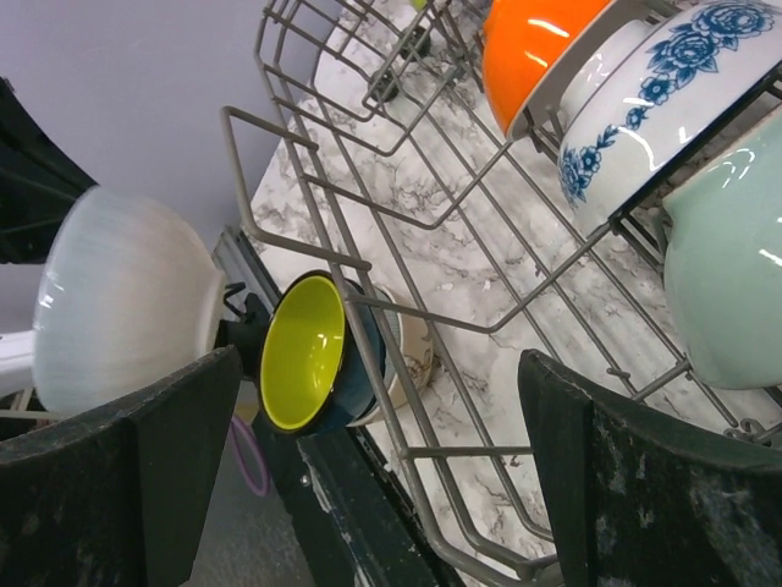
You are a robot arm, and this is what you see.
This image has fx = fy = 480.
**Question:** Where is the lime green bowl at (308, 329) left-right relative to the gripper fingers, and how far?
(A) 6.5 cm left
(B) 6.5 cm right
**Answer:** (A)

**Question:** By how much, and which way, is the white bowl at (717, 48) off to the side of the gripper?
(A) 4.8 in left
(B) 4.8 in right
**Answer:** (B)

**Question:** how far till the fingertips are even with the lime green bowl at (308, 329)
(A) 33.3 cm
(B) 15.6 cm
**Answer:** (B)

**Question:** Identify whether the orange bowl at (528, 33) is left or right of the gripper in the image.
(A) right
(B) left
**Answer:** (A)

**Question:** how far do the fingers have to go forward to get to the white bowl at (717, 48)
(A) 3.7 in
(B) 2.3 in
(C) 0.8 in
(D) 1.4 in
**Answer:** (A)

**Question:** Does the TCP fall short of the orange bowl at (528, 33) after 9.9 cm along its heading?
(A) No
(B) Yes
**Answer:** (B)

